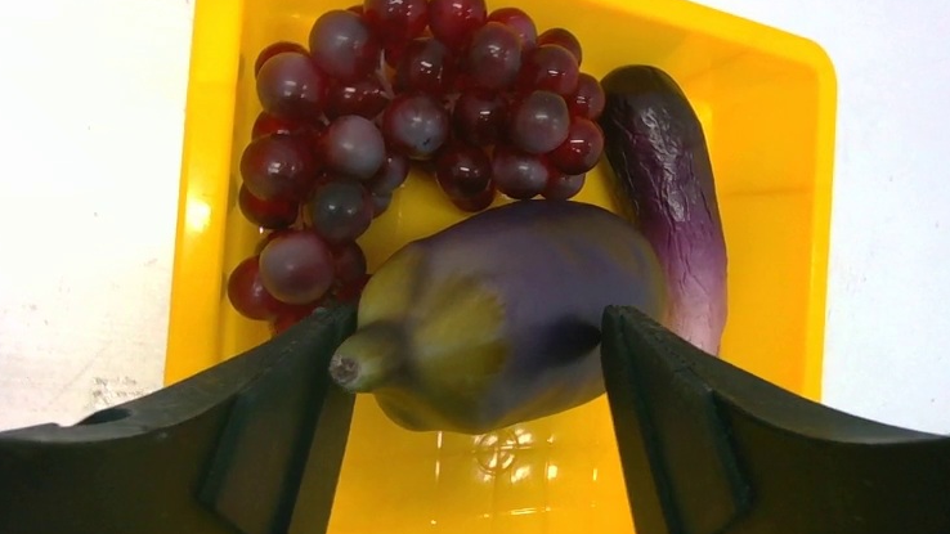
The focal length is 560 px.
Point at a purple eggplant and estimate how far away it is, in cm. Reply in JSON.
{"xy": [470, 349], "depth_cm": 12.2}
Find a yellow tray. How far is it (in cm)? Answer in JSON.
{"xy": [516, 490], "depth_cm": 24.7}
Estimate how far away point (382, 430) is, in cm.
22.4
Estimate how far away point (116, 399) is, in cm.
18.9
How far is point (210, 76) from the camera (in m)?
0.145
